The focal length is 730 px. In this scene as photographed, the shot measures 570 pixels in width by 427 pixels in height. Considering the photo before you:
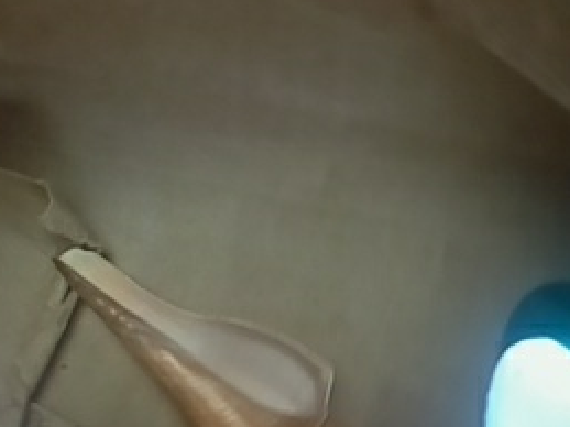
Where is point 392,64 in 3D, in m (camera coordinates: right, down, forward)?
(0.024, -0.032, 0.160)

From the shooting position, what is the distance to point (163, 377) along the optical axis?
0.15m

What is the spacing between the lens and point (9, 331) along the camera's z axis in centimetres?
15.8

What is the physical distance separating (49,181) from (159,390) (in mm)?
52

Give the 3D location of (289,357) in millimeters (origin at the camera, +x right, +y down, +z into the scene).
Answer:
(1, 30, 161)

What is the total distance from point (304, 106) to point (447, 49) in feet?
0.11

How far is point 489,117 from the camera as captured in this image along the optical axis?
168 mm

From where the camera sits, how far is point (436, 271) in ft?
0.56

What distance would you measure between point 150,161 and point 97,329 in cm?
3.9

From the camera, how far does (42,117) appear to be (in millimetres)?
161

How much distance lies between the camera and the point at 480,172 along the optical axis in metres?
0.17

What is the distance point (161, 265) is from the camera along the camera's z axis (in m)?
0.16

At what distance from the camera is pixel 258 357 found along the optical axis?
15.9cm

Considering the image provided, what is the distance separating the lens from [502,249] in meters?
0.17

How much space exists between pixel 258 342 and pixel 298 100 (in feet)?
0.18

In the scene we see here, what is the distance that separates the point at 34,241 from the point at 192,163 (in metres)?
0.04

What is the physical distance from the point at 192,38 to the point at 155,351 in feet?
0.22

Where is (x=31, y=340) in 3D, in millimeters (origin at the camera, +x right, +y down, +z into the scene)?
(-55, 28, 158)
